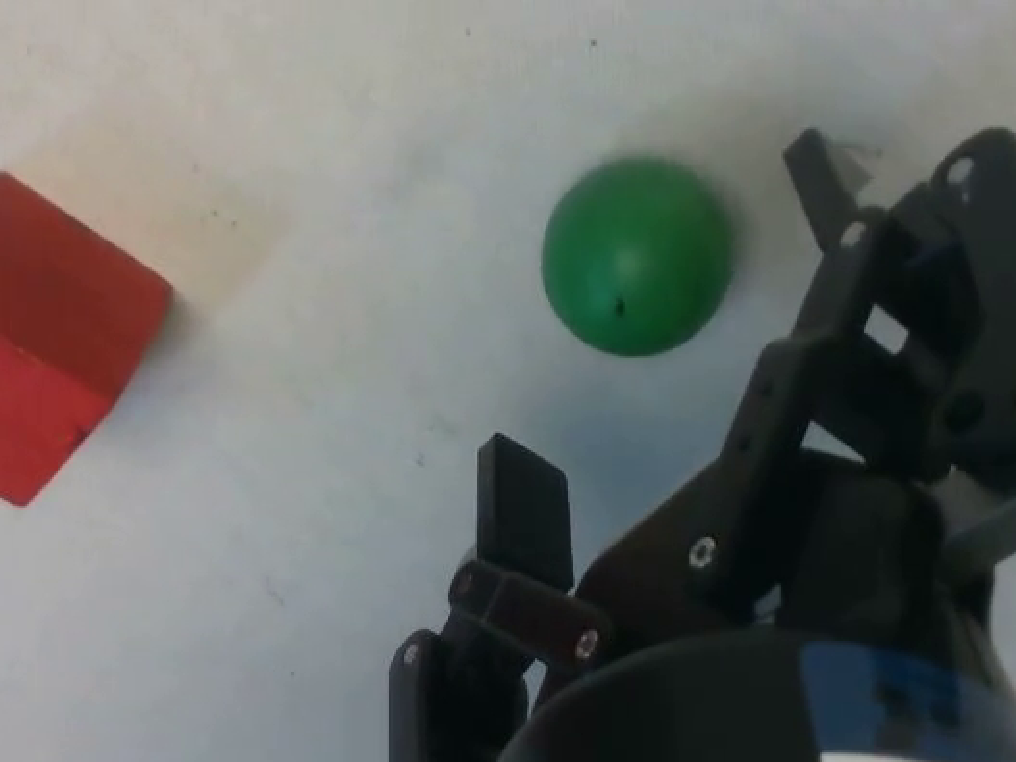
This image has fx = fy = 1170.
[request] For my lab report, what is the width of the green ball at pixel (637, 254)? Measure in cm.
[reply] 4.2
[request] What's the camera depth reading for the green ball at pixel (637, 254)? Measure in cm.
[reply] 24.9
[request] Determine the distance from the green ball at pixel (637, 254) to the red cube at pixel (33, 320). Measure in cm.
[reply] 13.8
